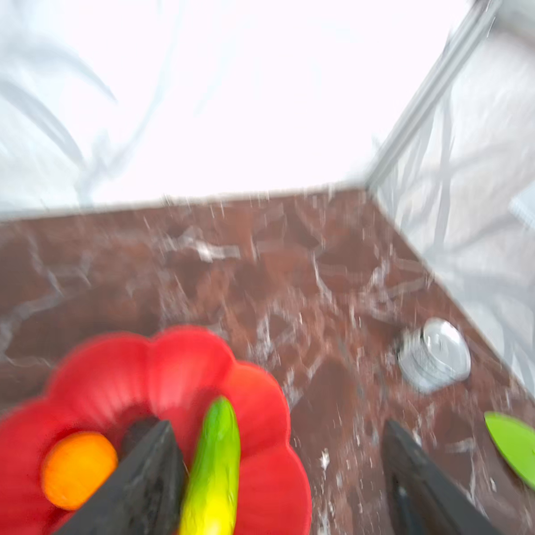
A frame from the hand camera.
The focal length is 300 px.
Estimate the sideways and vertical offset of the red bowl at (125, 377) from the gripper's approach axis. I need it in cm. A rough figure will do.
Move 14 cm left and 13 cm down.
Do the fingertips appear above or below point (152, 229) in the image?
In the image, the fingertips are below point (152, 229).
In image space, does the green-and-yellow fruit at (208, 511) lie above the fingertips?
No.
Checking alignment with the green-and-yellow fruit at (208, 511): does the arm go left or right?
Confirmed: left.
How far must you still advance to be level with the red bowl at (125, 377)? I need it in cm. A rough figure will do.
15 cm from the fingertips.
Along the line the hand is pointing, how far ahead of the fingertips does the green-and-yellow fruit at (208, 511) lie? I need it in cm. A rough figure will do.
7 cm along the approach axis.
